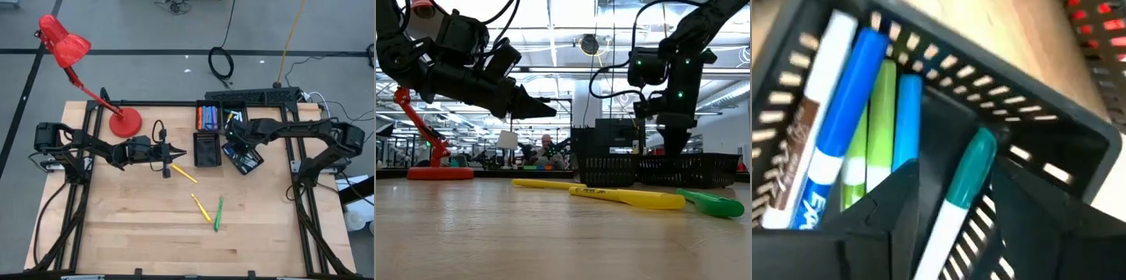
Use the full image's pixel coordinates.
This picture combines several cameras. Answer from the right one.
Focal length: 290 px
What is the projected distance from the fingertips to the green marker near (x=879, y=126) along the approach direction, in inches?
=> 0.5 inches more.
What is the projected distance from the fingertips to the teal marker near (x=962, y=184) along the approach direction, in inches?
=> 0.6 inches more.
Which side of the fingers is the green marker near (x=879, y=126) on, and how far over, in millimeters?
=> It's 29 millimeters left.
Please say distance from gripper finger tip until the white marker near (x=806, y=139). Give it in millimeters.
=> About 54 millimeters straight-line.
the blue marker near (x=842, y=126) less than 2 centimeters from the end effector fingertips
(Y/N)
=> N.
